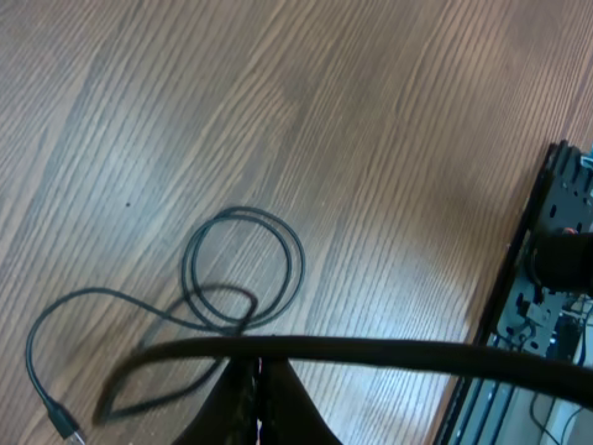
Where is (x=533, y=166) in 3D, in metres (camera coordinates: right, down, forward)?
(0.288, -0.069, 0.512)

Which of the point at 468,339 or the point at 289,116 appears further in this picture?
the point at 468,339

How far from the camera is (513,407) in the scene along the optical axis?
0.453 m

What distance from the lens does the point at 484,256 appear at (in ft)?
1.566

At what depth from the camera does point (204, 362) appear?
1.208 ft

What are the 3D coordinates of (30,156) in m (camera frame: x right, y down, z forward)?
(-0.234, -0.058, 0.334)

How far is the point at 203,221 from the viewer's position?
1.238 ft

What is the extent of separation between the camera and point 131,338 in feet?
1.144

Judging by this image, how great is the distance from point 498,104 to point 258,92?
29.7 centimetres

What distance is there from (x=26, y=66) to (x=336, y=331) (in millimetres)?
384

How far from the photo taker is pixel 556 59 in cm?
53.9

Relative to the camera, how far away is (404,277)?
0.442 metres

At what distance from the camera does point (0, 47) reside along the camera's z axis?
33.3 cm

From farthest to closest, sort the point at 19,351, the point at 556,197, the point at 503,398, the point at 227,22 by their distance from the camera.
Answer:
the point at 556,197 > the point at 503,398 > the point at 227,22 > the point at 19,351

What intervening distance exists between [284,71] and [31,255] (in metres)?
0.299

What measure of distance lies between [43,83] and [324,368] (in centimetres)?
37.7

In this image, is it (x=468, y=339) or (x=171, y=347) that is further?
(x=468, y=339)

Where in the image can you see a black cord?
(424, 357)
